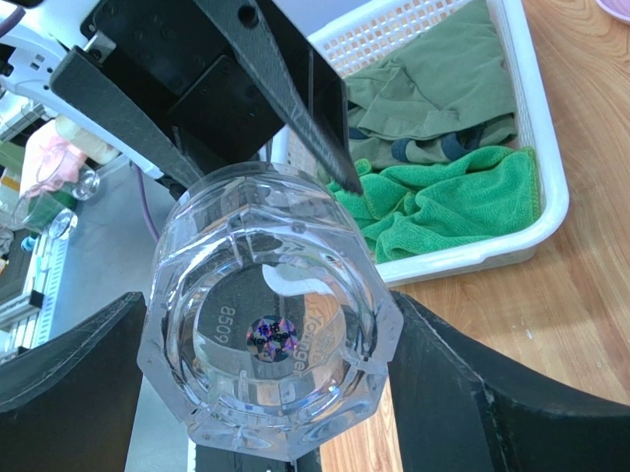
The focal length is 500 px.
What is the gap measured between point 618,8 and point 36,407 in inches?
23.83

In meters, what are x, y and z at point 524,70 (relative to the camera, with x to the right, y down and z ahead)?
(0.173, -0.138, 0.436)

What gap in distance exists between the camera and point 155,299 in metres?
0.117

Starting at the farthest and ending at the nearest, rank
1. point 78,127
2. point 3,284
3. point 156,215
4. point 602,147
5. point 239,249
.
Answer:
point 3,284 → point 78,127 → point 156,215 → point 602,147 → point 239,249

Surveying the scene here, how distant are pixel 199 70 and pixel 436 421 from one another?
7.25 inches

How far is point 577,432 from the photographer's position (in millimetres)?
52

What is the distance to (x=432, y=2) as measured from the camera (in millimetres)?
572

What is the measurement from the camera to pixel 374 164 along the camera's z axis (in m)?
0.538

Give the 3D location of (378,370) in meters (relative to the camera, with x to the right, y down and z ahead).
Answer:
(0.015, 0.033, 0.123)

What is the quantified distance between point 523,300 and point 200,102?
13.58 inches

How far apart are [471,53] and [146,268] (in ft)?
1.763

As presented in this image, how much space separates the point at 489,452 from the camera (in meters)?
0.071

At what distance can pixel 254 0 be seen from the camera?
19.3 cm

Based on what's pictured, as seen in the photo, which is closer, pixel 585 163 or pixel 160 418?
pixel 585 163

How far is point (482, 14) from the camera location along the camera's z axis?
0.538m

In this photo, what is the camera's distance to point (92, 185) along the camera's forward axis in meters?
0.976

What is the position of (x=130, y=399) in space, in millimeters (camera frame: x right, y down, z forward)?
(-45, 39, 116)

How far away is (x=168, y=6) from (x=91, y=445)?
0.178 meters

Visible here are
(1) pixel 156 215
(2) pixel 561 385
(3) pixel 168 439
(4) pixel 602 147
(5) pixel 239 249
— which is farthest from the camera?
(1) pixel 156 215

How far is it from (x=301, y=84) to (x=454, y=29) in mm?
397

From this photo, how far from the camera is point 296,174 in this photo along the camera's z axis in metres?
0.161

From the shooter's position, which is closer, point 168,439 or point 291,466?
point 291,466

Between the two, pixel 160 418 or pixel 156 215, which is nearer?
pixel 160 418
